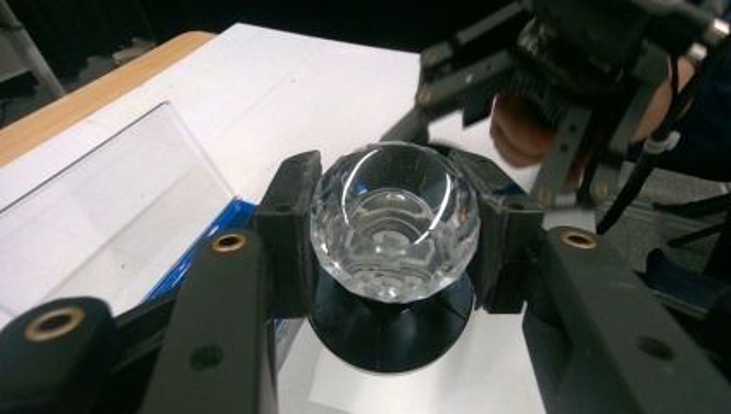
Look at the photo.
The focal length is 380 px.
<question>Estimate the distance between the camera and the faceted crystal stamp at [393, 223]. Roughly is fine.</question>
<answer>approximately 9 centimeters</answer>
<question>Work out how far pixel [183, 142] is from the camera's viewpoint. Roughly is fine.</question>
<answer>approximately 26 centimeters</answer>
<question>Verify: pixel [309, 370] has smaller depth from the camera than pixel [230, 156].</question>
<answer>yes</answer>
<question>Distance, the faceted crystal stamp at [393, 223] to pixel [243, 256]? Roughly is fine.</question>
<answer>approximately 3 centimeters</answer>
